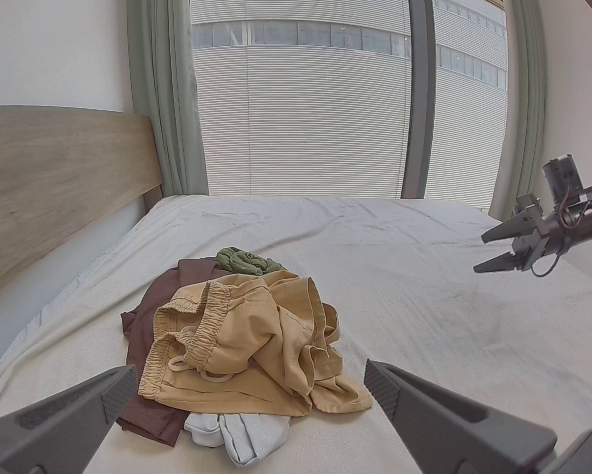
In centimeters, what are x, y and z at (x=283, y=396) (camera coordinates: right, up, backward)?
(-1.0, -21.5, -30.0)

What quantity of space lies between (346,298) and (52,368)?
0.620 metres

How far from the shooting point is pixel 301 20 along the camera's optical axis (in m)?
1.175

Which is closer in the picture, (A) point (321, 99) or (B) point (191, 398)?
(B) point (191, 398)

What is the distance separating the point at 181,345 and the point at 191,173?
117.3 centimetres

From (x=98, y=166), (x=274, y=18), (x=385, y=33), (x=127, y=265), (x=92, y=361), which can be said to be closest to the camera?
(x=92, y=361)

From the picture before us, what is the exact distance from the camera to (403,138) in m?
1.554

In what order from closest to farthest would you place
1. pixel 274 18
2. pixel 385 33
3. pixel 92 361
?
pixel 92 361, pixel 274 18, pixel 385 33

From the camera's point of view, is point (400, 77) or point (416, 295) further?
point (400, 77)

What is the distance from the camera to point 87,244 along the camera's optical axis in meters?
0.639

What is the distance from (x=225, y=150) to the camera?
4.497ft

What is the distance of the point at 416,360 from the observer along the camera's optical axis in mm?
409

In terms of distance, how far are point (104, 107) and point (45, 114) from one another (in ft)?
1.500

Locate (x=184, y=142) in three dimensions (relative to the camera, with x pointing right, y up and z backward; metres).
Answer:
(-0.578, 0.517, -1.182)

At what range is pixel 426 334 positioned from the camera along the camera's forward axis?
472 millimetres

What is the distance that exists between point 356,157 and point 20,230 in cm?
162.8

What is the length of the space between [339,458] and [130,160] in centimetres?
119.4

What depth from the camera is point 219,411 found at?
250mm

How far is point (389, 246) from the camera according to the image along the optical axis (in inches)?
33.35

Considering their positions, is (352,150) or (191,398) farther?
(352,150)

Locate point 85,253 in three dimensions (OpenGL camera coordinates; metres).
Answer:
(-0.681, -0.052, -0.621)

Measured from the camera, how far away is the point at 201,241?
780 mm

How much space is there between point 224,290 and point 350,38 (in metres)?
1.632
